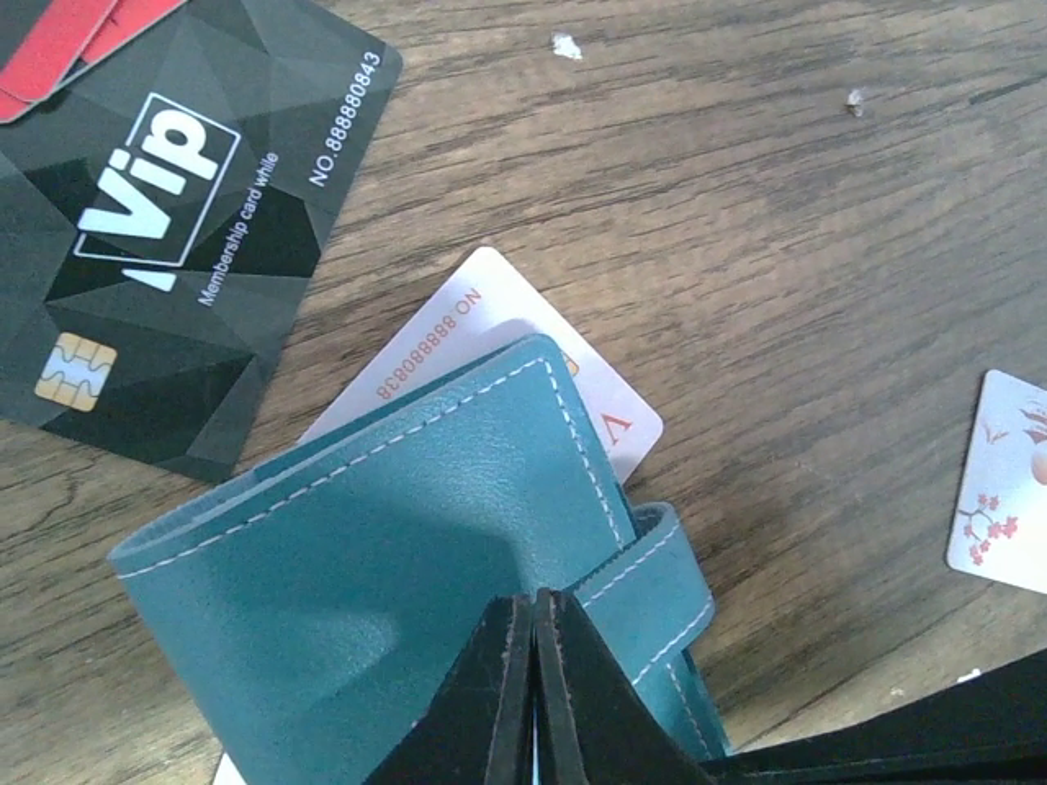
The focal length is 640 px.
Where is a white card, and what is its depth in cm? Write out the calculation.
Position in the image: (998, 543)
Opposite edges: (997, 372), (997, 579)
Apparent size = 579 - 372 = 207 px
True size ≈ 5.6 cm
Distance = focal length * true size / apparent size = 640 * 5.6 / 207 = 17.3 cm
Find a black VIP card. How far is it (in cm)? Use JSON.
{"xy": [175, 187], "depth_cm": 10.7}
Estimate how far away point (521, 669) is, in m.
0.07
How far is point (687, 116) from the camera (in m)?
0.14
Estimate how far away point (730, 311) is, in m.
0.14
